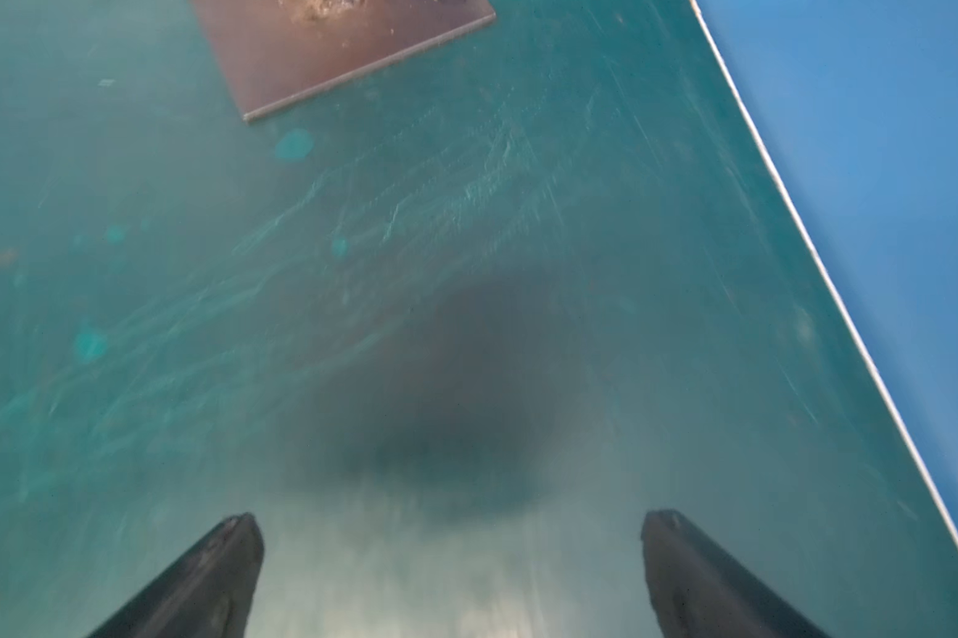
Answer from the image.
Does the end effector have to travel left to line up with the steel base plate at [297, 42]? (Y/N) Y
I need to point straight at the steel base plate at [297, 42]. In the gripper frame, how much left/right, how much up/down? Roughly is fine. left: 0.08 m, up: 0.11 m
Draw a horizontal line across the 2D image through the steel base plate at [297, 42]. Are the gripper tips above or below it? below
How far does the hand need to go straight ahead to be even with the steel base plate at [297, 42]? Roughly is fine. about 0.19 m
